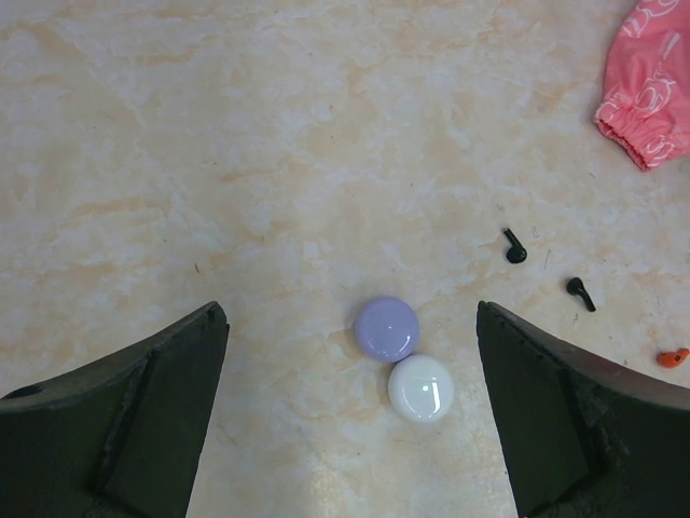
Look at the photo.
1. What distance is the black earbud at pixel (x=576, y=286) from the robot's fingertips?
Options: 28.0 cm | 50.5 cm
28.0 cm
2. What is the depth gap between the gripper fingertips and the pale purple disc, along the approach direction only?
Options: 18.1 cm | 38.9 cm | 83.5 cm | 8.4 cm
8.4 cm
3. How far is the pale purple disc laterally from where the fingertips are?
Options: 2.5 cm left | 2.5 cm right
2.5 cm right
